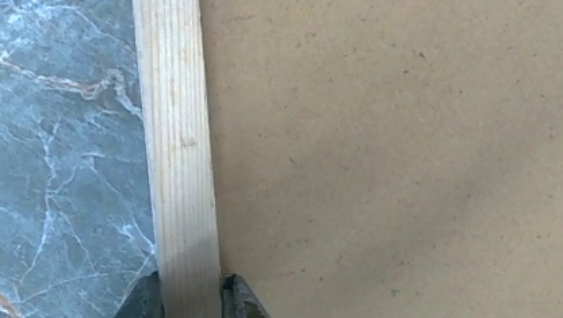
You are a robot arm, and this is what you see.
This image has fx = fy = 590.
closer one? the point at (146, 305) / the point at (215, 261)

Closer: the point at (146, 305)

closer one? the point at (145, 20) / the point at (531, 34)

Closer: the point at (145, 20)

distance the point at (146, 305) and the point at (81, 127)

Just about 2.3 in.

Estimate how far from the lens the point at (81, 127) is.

Estimated at 5.9 in.

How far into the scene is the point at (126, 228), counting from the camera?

Depth: 6.0 in.

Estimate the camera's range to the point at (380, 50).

I'd say 6.2 in.

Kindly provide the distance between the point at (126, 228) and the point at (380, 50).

3.2 in

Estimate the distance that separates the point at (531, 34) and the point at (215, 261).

Roughly 3.9 in in a straight line.

